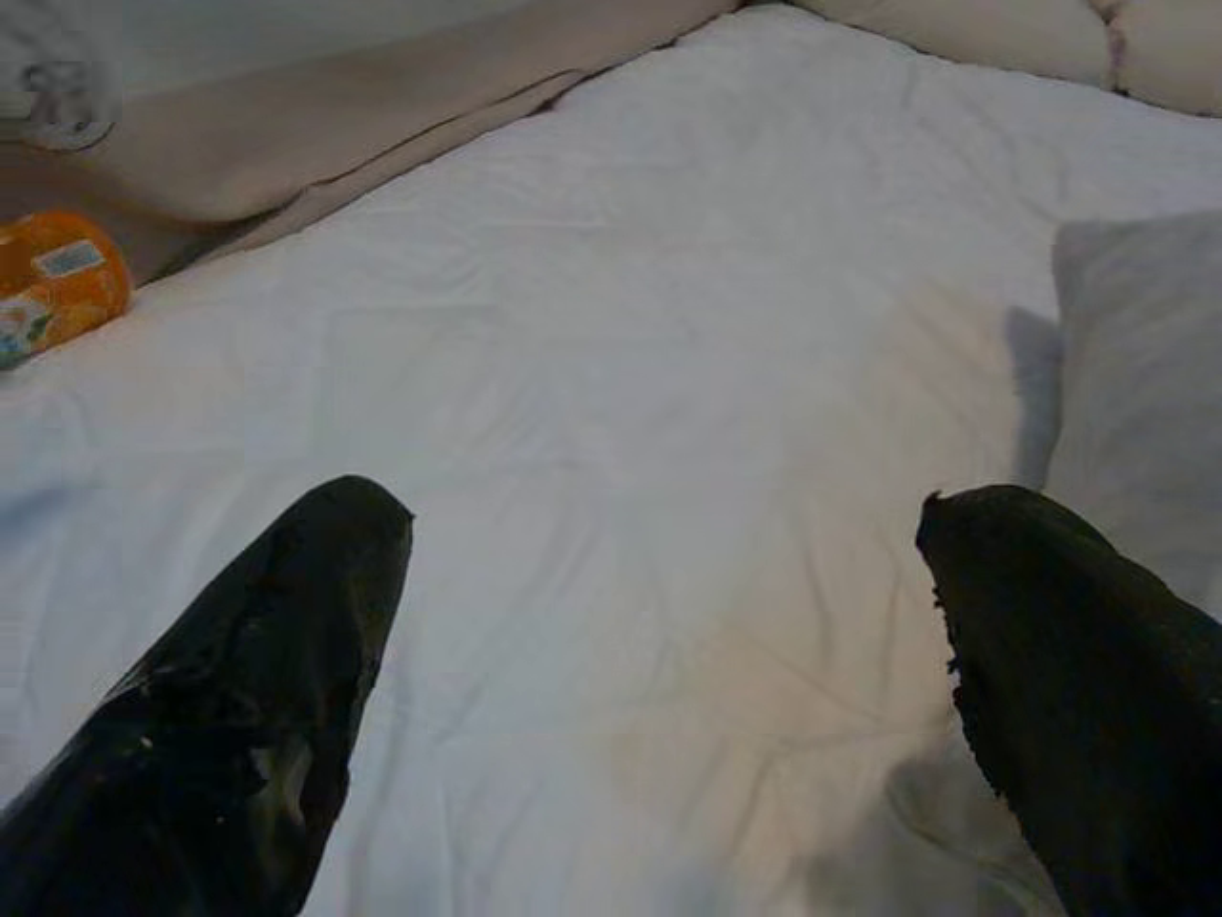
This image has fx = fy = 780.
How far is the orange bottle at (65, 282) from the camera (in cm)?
38.1
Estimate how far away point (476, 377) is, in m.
0.380
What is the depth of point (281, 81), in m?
0.463
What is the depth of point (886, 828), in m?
0.252
